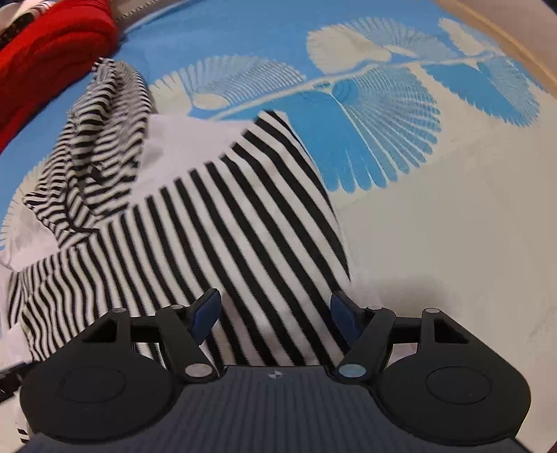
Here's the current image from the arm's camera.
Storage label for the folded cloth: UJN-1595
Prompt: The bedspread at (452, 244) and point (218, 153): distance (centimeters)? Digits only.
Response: 22.2

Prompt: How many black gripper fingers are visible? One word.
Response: Two

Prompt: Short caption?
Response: Striped cloth on a patterned sheet

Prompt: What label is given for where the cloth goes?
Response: The storage label is UJN-1595.

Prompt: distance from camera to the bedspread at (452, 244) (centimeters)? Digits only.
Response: 18.0

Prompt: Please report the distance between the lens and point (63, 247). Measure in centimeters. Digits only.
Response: 22.5

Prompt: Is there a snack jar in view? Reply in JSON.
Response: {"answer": "no"}

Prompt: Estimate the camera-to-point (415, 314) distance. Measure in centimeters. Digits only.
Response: 16.5

